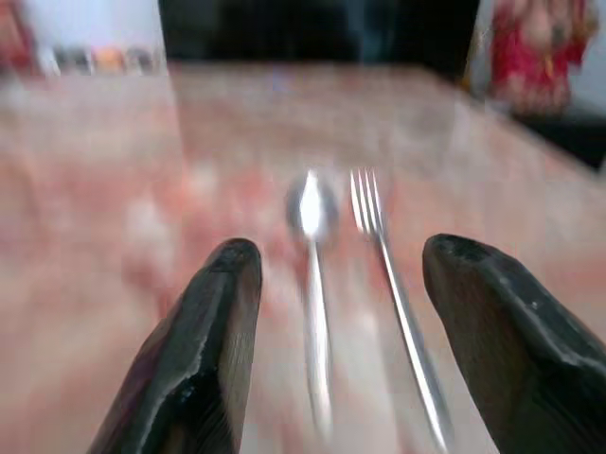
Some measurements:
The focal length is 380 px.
When you look at this picture and think about how far things are from the camera, which would you say is nearer, point <314, 440> or point <336, 317>?
point <314, 440>
Quick one: depth of point <413, 178>?
14.0 in
depth from camera for point <472, 268>
3.0 in
please estimate depth for point <168, 263>
9.5 in
At what distance from the camera does point <73, 156> appear?
15.3 in
Please tell me the depth of point <287, 165> as seen from the camera.
14.9 in
